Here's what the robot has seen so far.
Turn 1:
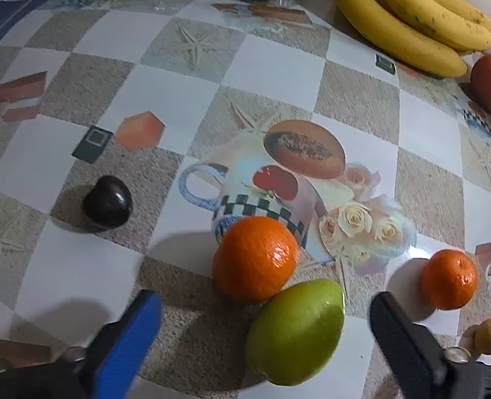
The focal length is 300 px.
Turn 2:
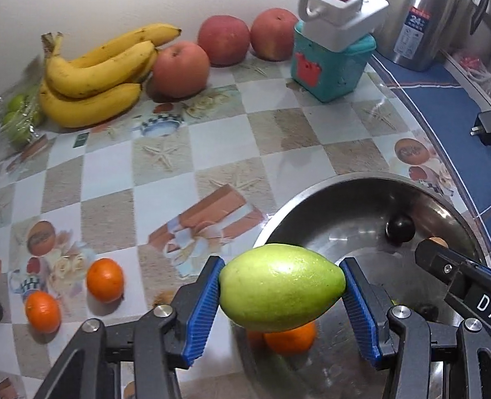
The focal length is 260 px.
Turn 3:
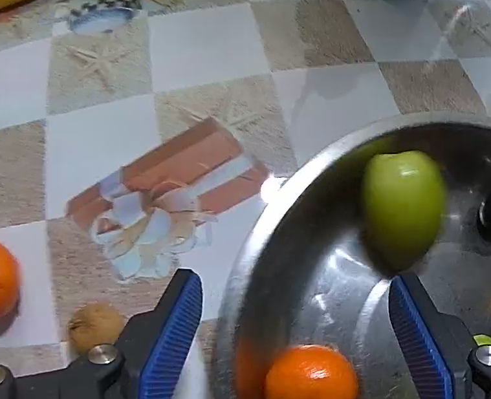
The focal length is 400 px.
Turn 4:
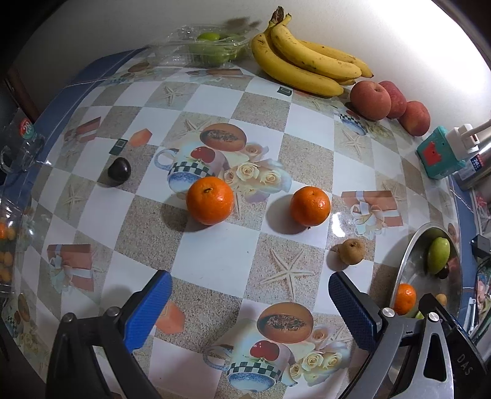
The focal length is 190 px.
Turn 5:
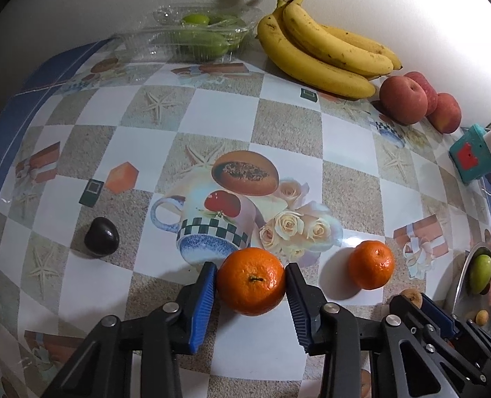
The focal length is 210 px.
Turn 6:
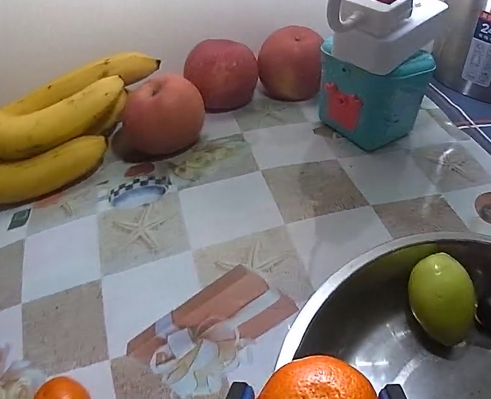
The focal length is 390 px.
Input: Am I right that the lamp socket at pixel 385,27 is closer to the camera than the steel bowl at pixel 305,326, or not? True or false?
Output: False.
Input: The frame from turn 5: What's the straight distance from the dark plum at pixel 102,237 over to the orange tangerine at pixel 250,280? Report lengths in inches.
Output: 4.0 inches.
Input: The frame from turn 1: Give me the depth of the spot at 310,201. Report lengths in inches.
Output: 6.7 inches.
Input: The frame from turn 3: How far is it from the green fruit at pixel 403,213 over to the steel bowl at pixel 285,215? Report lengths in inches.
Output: 2.0 inches.
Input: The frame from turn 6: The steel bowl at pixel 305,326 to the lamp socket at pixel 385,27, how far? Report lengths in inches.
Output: 7.9 inches.
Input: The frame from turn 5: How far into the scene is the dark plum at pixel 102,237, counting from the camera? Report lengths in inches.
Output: 4.7 inches.
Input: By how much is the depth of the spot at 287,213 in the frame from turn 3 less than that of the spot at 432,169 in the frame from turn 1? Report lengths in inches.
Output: 1.3 inches.
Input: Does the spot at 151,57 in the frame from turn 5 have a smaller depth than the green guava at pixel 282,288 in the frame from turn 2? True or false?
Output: False.
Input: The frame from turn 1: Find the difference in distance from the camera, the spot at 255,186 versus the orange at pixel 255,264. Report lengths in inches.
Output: 2.0 inches.
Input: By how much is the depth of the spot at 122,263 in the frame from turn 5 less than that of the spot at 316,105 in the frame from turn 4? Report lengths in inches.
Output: 3.9 inches.
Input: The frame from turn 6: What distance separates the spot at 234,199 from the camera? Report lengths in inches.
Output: 11.5 inches.
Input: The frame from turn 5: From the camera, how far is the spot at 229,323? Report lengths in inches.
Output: 4.9 inches.
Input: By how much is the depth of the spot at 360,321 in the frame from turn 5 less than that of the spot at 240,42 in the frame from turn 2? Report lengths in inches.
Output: 9.1 inches.
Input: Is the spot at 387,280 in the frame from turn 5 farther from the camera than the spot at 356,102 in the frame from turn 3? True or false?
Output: False.
